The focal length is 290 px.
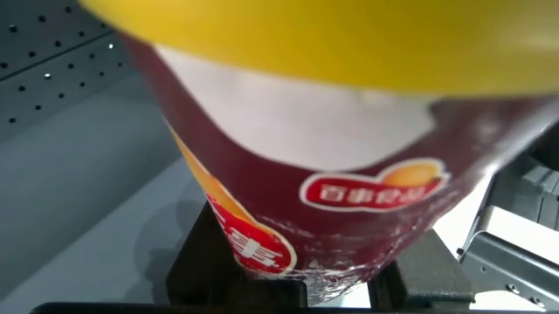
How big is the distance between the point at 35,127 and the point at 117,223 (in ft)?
0.525

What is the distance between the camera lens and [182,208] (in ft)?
0.832

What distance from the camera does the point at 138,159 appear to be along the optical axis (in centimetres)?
28.2

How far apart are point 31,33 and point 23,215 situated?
167 mm

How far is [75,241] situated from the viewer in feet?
0.743

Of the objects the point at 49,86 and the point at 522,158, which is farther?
the point at 522,158

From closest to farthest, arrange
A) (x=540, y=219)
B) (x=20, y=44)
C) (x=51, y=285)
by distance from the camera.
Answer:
(x=51, y=285), (x=20, y=44), (x=540, y=219)

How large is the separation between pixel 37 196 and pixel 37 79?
0.400ft

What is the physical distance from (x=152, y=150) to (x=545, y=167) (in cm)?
52.8

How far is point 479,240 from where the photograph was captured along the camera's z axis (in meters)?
0.362

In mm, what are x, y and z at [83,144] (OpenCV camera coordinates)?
(-199, -17, 289)

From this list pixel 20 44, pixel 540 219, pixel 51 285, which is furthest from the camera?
pixel 540 219

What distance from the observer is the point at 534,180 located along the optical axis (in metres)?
0.409

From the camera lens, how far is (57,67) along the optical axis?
291mm

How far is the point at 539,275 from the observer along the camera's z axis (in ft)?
1.099

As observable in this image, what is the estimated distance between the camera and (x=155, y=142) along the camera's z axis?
29.8 cm

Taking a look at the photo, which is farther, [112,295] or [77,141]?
[77,141]

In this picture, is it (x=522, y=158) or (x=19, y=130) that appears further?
(x=522, y=158)

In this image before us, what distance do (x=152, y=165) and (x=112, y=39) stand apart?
0.165 meters

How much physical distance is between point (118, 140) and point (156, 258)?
0.459 feet

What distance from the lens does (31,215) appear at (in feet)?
0.774

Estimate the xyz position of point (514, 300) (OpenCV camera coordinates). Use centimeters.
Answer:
(26.8, 15.9, 32.3)

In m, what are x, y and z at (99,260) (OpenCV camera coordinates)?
(-0.139, 0.077, 0.219)
